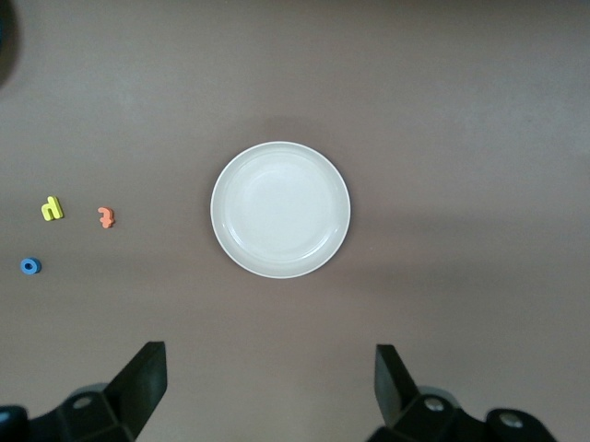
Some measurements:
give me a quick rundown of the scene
A round white plate sits near the middle of a plain grey-brown surface, with three small colourful pieces (yellow, orange and blue) off to the left. Two black gripper parts come in from the bottom corners, and a dark object is cut off at the top left corner.
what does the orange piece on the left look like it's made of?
Plastic or foam, hard to tell
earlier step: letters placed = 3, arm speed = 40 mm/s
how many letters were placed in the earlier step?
3 letters
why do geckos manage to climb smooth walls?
Their toe pads have millions of tiny hairs that cling to surfaces.
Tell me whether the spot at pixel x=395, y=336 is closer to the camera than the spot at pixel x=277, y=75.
no
